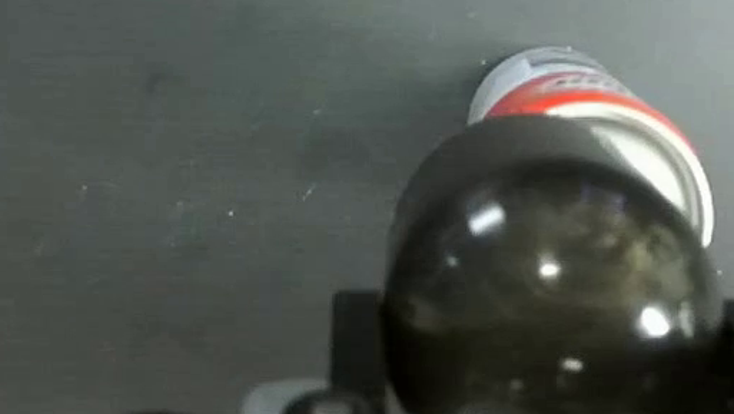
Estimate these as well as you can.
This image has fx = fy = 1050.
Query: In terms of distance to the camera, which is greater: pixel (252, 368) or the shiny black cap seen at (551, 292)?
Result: My answer is pixel (252, 368).
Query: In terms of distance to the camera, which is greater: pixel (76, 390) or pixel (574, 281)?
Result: My answer is pixel (76, 390).
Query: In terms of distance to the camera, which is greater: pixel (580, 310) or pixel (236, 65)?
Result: My answer is pixel (236, 65).
